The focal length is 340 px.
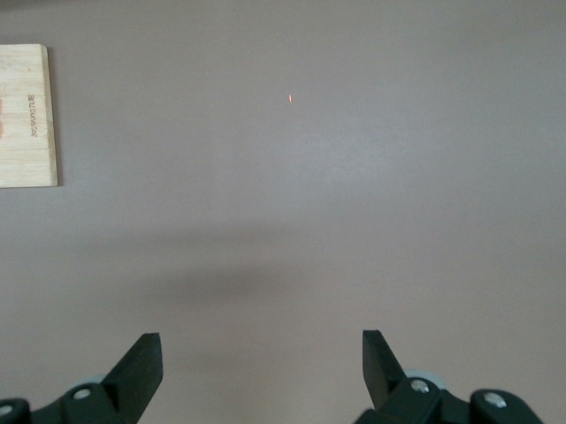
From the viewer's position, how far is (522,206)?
59.1cm

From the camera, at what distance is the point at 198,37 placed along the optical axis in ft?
1.893

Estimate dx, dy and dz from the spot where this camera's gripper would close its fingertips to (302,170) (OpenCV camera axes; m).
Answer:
(0.040, -0.135, 0.429)

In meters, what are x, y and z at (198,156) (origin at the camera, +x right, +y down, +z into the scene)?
(-0.151, -0.099, 0.595)

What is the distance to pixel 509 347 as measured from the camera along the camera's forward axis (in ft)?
2.011

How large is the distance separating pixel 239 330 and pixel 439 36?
0.617m

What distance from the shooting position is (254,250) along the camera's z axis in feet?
1.991

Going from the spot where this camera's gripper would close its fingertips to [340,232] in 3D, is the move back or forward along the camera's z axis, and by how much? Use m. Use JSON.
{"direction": "forward", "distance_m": 0.437}

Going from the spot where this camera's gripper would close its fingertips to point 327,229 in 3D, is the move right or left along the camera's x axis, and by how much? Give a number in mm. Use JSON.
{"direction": "right", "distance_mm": 85}

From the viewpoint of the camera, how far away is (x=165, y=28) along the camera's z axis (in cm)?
57.7

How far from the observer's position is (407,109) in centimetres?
58.1

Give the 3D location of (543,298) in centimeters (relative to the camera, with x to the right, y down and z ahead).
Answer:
(46.0, 15.1, 60.4)

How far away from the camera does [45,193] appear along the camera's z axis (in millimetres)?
604

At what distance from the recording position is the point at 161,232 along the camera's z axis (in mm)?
607

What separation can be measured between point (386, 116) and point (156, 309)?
0.533 m

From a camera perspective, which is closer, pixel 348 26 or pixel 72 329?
pixel 348 26

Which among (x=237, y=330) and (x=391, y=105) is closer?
(x=391, y=105)

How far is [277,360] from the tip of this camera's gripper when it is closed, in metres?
0.505

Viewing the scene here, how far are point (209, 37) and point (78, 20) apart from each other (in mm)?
226

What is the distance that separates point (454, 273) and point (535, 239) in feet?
0.502

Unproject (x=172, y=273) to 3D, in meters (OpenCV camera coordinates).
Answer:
(-0.203, 0.108, 0.613)

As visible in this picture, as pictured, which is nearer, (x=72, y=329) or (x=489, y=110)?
(x=489, y=110)

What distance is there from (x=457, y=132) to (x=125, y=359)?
0.610 m

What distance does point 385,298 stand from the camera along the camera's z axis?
0.609 meters

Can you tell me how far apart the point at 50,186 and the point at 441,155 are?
68.7cm
